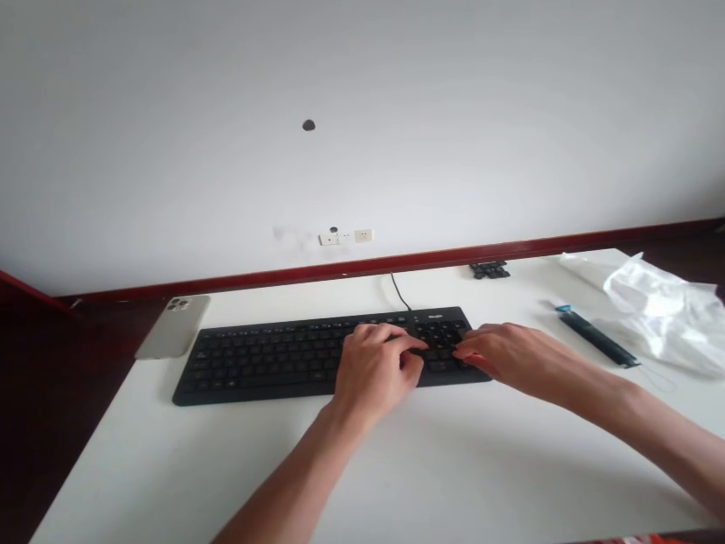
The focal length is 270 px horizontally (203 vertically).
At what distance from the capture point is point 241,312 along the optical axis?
0.471m

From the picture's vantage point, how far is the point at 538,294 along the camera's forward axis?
0.468m

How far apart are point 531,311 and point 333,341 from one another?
31.7 cm

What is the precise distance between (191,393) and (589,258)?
0.725 meters

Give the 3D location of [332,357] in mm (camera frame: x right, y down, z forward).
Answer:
(-42, 158, 372)

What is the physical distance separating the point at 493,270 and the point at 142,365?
0.636 metres

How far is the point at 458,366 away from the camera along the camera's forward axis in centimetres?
35.5

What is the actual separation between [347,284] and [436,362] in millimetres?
245

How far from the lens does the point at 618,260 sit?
1.706 ft

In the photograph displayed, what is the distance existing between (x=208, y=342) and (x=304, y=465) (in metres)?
0.274

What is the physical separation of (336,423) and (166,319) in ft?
1.331

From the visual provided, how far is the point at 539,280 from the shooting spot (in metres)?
0.495

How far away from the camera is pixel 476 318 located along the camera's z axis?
426 mm

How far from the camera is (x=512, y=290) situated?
478 millimetres

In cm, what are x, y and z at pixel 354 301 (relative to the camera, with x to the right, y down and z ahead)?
(-1.5, 7.0, 48.0)

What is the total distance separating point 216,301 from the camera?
1.674ft

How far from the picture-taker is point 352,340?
343 mm

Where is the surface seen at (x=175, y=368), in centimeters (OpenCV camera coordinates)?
(-28.4, 19.3, 38.7)
